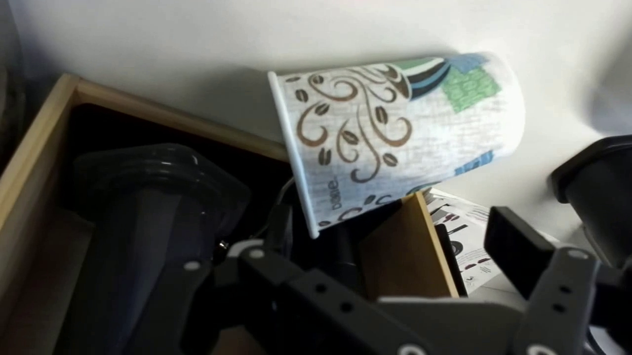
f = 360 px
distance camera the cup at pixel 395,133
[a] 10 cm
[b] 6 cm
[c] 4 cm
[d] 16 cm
[d] 16 cm
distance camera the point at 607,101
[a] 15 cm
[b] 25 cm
[b] 25 cm
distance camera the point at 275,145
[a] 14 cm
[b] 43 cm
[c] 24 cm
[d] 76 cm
[c] 24 cm
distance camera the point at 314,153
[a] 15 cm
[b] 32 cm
[a] 15 cm
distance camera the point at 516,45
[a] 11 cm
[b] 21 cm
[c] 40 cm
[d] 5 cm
[b] 21 cm
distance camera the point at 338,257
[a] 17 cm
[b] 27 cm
[b] 27 cm
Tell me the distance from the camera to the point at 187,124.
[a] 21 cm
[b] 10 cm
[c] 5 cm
[a] 21 cm
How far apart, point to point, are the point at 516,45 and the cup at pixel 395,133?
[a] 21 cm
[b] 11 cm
[b] 11 cm
